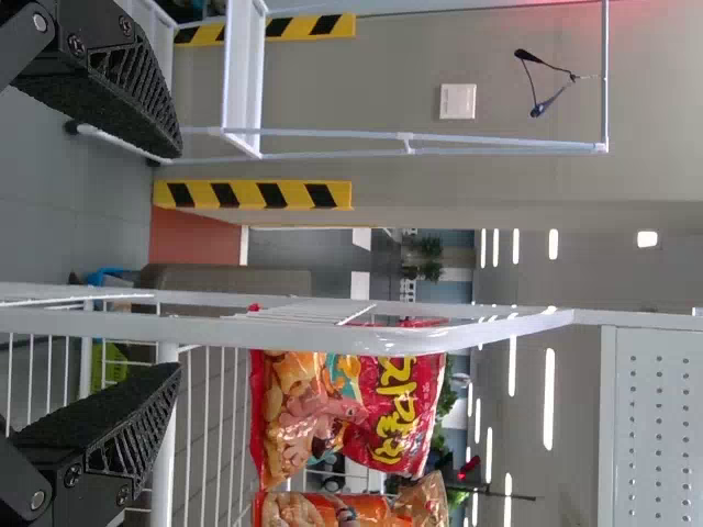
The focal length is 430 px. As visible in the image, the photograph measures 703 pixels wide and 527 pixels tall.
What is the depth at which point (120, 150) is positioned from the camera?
152.7 centimetres

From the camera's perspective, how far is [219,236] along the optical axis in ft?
7.278

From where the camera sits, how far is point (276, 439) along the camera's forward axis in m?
0.385

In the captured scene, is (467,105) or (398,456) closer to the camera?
(398,456)

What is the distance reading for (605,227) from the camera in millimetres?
1916

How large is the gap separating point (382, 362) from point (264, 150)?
135.4 cm

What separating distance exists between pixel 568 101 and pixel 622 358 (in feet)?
4.170

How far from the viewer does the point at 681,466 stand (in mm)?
441

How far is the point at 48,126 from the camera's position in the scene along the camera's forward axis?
4.076 feet

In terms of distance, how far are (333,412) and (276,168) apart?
1.366 m

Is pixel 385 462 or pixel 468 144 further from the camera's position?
pixel 468 144

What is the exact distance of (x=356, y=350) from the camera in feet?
0.792

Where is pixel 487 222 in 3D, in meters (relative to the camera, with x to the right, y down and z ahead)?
(0.590, -0.160, 1.865)

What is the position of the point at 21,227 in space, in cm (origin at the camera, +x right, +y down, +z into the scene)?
(-89.7, -8.6, 116.3)

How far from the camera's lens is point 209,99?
170.4cm

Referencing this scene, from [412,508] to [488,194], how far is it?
4.006 ft

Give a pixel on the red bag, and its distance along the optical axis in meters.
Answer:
(400, 407), 0.418 meters
